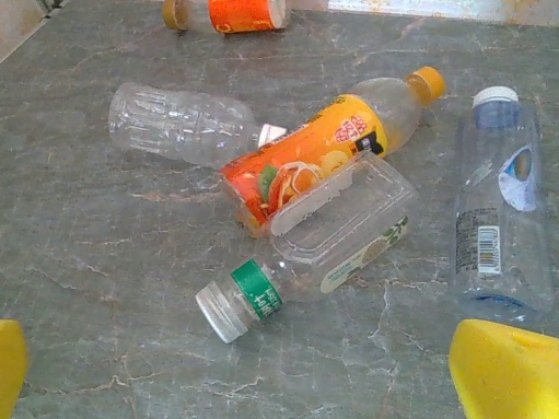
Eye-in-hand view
Is the gripper going to be short of the orange juice bottle at (374, 117) even after moving 6 inches in the direction it points? Return a boolean.
True

Is the gripper going to be short of the white-labelled bottle at (199, 128) even after moving 5 inches in the direction it points? Return a boolean.
True

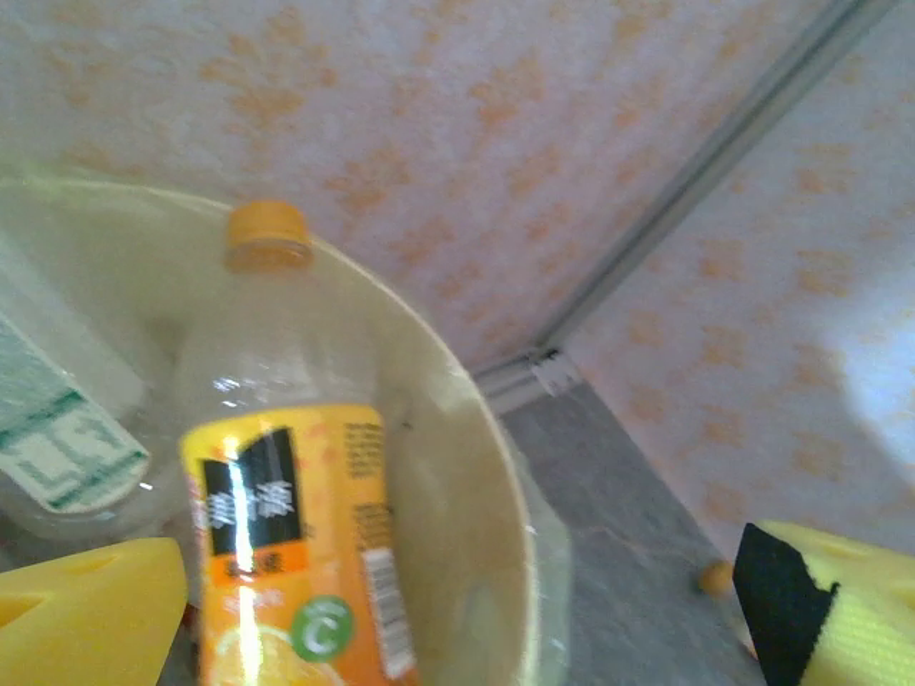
Is the gripper going to be short of the bottle at (283, 442) even after moving 5 inches in the direction it points? Return a boolean.
False

